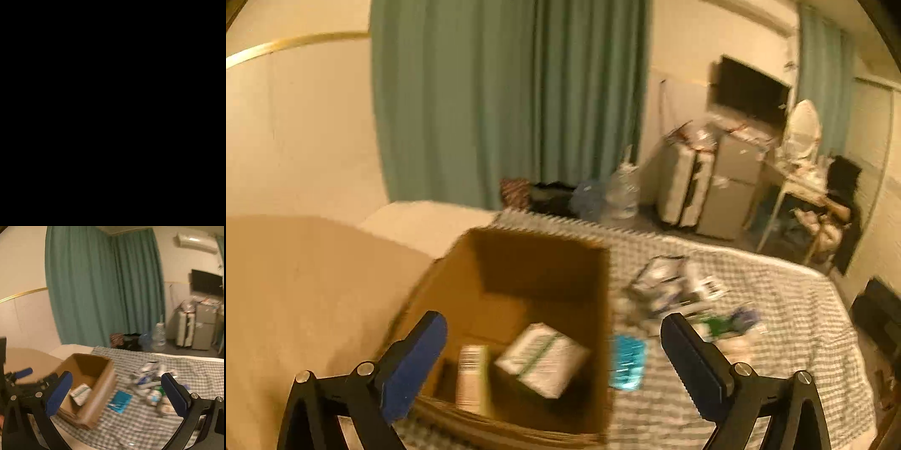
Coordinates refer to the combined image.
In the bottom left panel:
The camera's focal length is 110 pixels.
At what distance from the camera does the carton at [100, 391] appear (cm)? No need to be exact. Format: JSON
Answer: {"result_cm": 32}
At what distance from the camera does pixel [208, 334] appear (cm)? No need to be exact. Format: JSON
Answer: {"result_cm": 122}
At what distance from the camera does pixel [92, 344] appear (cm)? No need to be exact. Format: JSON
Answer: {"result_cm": 144}
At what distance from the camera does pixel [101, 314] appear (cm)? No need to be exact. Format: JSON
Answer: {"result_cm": 153}
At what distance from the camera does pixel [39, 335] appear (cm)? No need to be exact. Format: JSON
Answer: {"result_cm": 72}
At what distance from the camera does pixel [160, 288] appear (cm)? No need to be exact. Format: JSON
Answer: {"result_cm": 172}
